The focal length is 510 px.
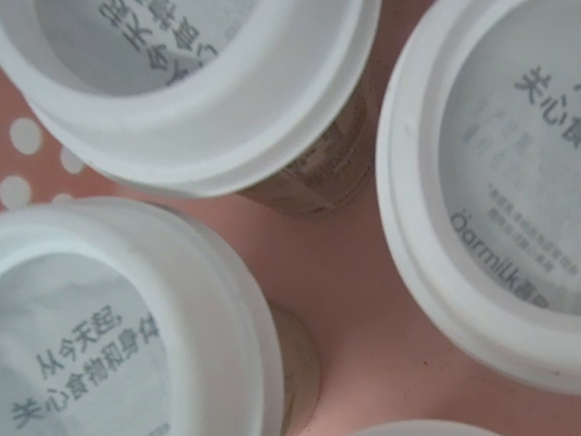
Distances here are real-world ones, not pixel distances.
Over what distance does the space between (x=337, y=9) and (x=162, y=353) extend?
0.064m

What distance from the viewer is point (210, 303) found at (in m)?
0.097

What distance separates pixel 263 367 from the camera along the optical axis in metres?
0.100

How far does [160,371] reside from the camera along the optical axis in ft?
0.312

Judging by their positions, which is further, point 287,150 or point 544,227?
point 287,150

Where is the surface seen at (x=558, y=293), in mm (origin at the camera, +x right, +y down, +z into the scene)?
(44, 11, 77)

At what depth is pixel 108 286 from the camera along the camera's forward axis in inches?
3.98

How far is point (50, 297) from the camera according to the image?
10.5 cm

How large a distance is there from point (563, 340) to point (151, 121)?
0.075 meters

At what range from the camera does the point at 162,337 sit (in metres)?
0.093

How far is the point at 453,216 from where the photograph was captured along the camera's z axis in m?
0.085

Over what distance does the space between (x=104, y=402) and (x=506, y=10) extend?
0.313 ft

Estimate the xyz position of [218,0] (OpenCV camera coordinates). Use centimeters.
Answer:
(-1.1, -3.4, 10.2)

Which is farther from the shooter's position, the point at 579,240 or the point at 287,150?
the point at 287,150

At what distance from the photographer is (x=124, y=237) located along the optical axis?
0.099m

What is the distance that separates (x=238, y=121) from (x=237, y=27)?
0.052ft

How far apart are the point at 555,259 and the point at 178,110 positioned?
66 mm

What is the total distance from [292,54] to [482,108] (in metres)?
0.033

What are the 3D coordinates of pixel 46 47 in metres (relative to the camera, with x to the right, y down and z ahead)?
(-0.042, -0.027, 0.110)

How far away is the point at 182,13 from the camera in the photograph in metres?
0.104
